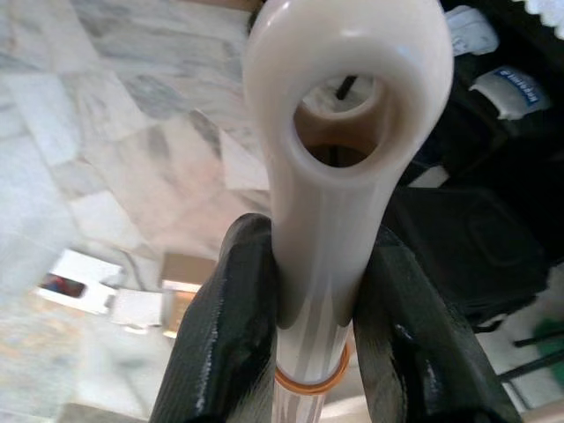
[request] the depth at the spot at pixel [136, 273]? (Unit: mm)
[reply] 842 mm
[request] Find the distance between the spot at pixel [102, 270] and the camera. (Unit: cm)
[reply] 79.4 cm
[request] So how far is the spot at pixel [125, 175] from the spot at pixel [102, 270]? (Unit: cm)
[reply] 28.6 cm
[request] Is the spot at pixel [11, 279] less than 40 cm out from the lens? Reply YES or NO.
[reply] NO
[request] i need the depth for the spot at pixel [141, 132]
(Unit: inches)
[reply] 41.9 in
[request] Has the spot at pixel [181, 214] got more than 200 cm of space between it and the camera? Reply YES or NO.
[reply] NO
